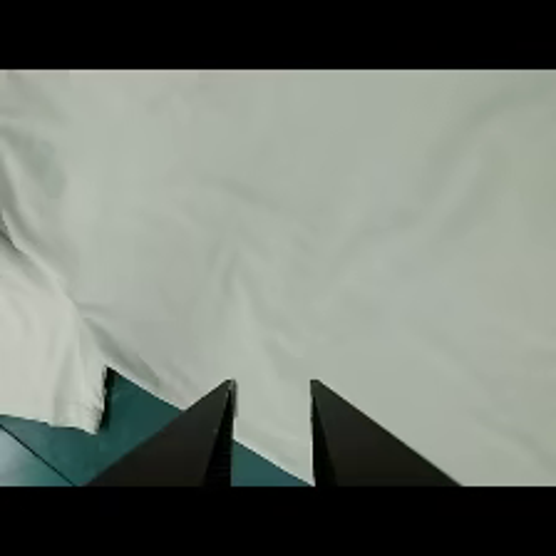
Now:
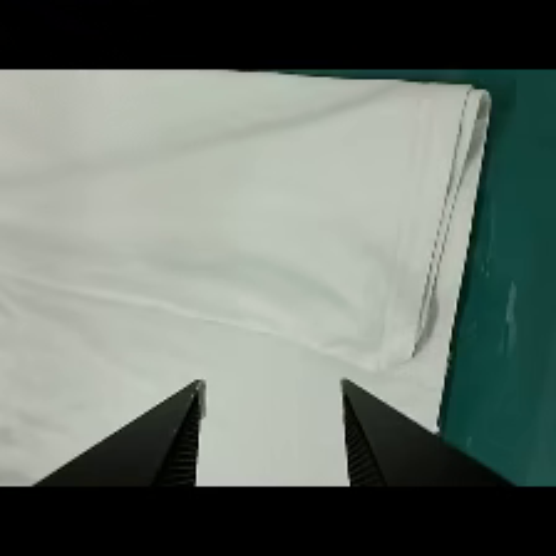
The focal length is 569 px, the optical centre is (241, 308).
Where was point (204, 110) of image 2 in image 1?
out of view
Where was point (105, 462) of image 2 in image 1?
on the gripper
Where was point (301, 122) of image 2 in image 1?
out of view
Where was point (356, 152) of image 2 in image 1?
out of view
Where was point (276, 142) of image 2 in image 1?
out of view
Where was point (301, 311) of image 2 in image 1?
out of view
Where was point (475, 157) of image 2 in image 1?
out of view
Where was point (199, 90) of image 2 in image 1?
out of view
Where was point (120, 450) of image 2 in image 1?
on the gripper
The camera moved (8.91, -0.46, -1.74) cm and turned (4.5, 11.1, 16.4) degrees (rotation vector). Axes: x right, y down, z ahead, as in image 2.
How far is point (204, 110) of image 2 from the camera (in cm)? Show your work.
Same point in image 1: out of view, so can't triangulate
Depth by eye ~ 37.3 cm
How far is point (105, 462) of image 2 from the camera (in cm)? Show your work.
Same point in image 1: it moves with the camera, so can't triangulate
Depth by eye ~ 11.3 cm
